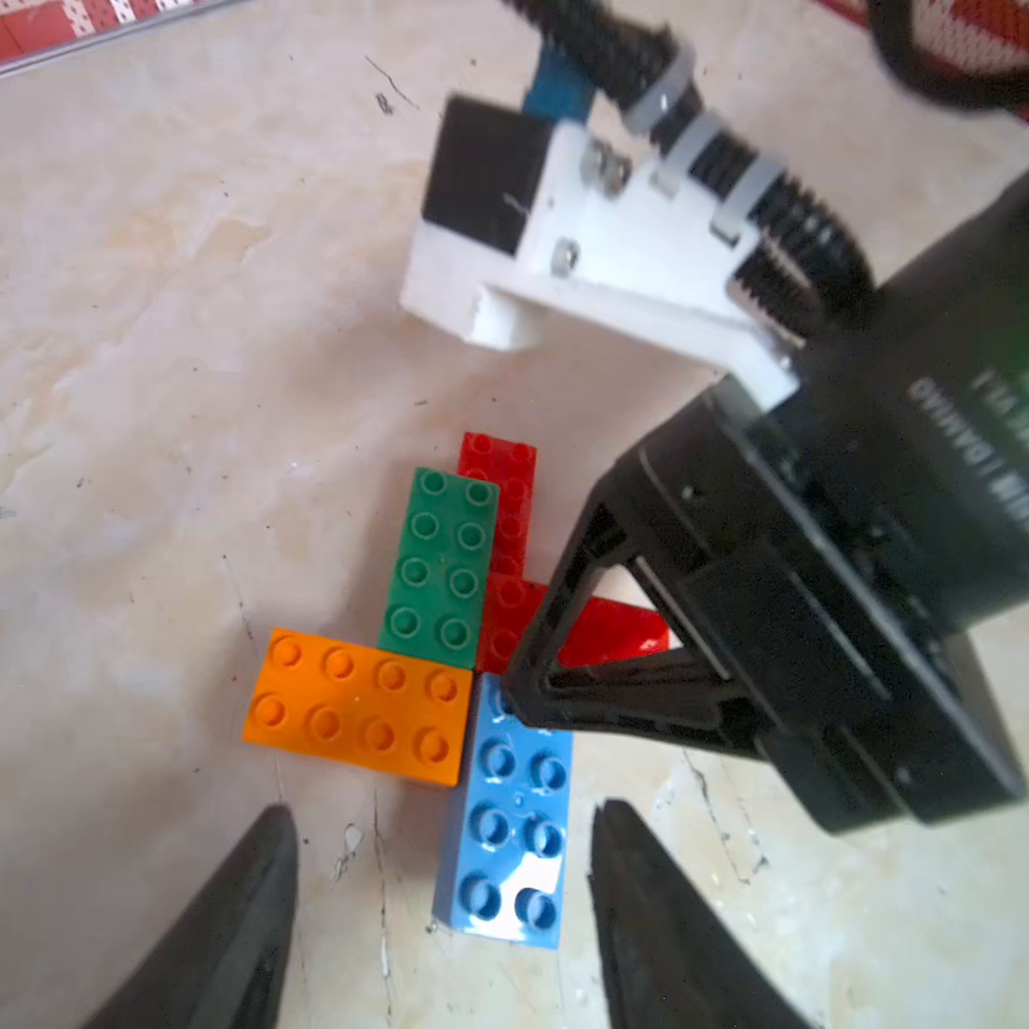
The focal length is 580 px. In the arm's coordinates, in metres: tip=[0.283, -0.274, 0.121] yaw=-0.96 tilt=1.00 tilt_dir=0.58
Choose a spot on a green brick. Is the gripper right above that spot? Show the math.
Green brick: at (436, 598)
Going straight down, the gripper lands at: (420, 851)
Offset right in the picture: about 0.003 m
Offset up in the picture: about 0.067 m
Picture right, in the arm's axes = (cos(yaw), sin(yaw)) = (cos(-0.96), sin(-0.96)) = (0.574, -0.819)
Picture up, in the arm's axes = (-sin(yaw), cos(yaw)) = (0.819, 0.574)
Move = offset right * picture right + offset up * picture up = 0.003 * (0.574, -0.819) + 0.067 * (0.819, 0.574) = (0.057, 0.036) m
New position = tip + move = (0.283, -0.274) + (0.057, 0.036) = (0.340, -0.238) m
Length of the move = sqrt(0.057^2 + 0.036^2) = 0.067 m
Lined up (within 0.02 m)? 0.067 >= 0.02, so no
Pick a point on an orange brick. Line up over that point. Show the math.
Orange brick: at (361, 705)
Going straight down, the gripper lands at: (420, 851)
Offset right in the picture: about -0.019 m
Offset up in the picture: about 0.034 m
Picture right, in the arm's axes = (cos(yaw), sin(yaw)) = (cos(-0.96), sin(-0.96)) = (0.574, -0.819)
Picture up, in the arm's axes = (-sin(yaw), cos(yaw)) = (0.819, 0.574)
Move = offset right * picture right + offset up * picture up = -0.019 * (0.574, -0.819) + 0.034 * (0.819, 0.574) = (0.017, 0.035) m
New position = tip + move = (0.283, -0.274) + (0.017, 0.035) = (0.300, -0.239) m
Length of the move = sqrt(0.017^2 + 0.035^2) = 0.039 m
Lined up before the move (within 0.02 m)? 0.039 >= 0.02, so no
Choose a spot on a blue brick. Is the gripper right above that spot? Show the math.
Blue brick: at (498, 891)
Going straight down, the gripper lands at: (420, 851)
Offset right in the picture: about 0.019 m
Offset up in the picture: about -0.010 m
Picture right, in the arm's axes = (cos(yaw), sin(yaw)) = (cos(-0.96), sin(-0.96)) = (0.574, -0.819)
Picture up, in the arm's axes = (-sin(yaw), cos(yaw)) = (0.819, 0.574)
Move = offset right * picture right + offset up * picture up = 0.019 * (0.574, -0.819) + (-0.010) * (0.819, 0.574) = (0.003, -0.021) m
New position = tip + move = (0.283, -0.274) + (0.003, -0.021) = (0.286, -0.295) m
Length of the move = sqrt(0.003^2 + (-0.021)^2) = 0.021 m
Lined up (within 0.02 m)? 0.021 >= 0.02, so no
